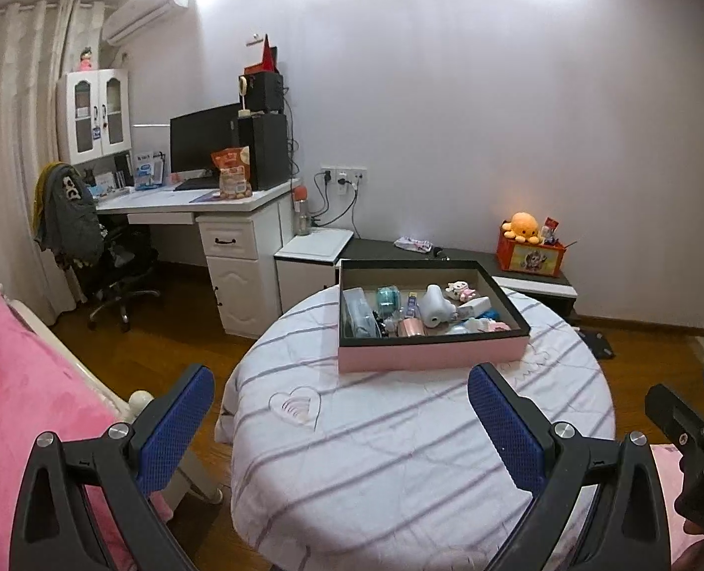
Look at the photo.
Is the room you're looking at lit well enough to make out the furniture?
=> Yes, the room is lit well enough for the furniture to be seen clearly.
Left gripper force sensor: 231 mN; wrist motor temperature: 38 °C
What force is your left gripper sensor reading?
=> My left gripper force sensor reads 231 mN.
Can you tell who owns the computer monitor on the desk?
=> No, I can't tell from the photo who owns the monitor.
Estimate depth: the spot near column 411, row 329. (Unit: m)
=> 0.421
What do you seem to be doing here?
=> I seem to be getting ready to pick up or sort the small items in the open box on the round table, using my two grippers.
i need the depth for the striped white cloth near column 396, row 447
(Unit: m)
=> 0.299
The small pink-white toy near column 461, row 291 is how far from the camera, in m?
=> 0.544
